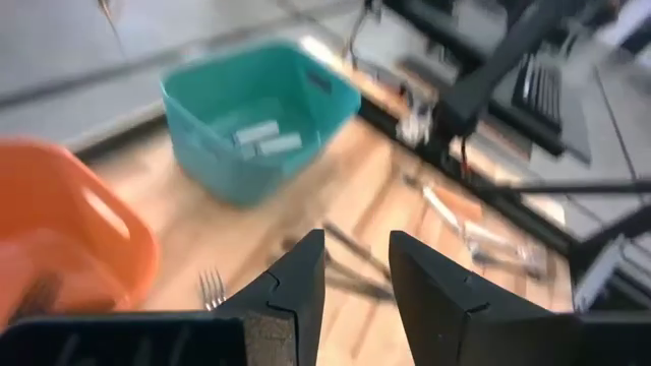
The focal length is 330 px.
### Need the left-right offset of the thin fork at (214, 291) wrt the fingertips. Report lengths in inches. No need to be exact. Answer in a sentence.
Seen from the wrist camera, the thin fork at (214, 291) is offset from the fingertips by 6 in left.

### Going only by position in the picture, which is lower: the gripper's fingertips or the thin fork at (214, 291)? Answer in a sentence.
In the picture, the thin fork at (214, 291) appears lower than the gripper's fingertips.

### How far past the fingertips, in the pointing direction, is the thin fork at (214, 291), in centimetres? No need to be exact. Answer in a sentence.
Looking down the gripper's axis, the fingertips are behind the thin fork at (214, 291) by 21 cm.

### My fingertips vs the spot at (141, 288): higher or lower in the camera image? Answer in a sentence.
The fingertips are higher in the camera image.

